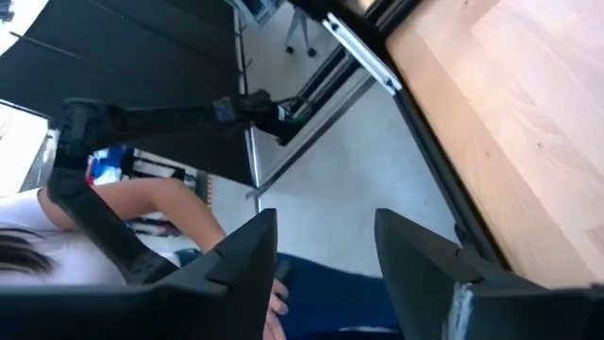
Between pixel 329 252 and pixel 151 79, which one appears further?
pixel 151 79

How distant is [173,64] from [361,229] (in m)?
2.28

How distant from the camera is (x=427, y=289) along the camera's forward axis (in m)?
0.07

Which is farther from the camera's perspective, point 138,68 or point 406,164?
point 138,68

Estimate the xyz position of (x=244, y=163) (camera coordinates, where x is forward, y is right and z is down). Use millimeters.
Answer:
(2646, -472, -39)

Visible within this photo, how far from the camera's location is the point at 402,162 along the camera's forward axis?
1.45 meters

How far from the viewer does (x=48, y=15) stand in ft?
7.17

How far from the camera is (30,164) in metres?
2.51

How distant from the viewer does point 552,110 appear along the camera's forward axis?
28.6cm

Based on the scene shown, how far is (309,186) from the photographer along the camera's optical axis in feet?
6.67

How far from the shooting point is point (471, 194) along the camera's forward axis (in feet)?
1.08

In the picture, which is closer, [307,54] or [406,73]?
[406,73]

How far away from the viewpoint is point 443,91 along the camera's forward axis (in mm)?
390

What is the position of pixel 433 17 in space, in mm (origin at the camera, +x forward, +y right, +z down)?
(431, 190, -213)

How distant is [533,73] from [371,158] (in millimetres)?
1326

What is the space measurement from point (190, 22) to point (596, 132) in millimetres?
3558

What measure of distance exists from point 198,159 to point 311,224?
1.03 metres
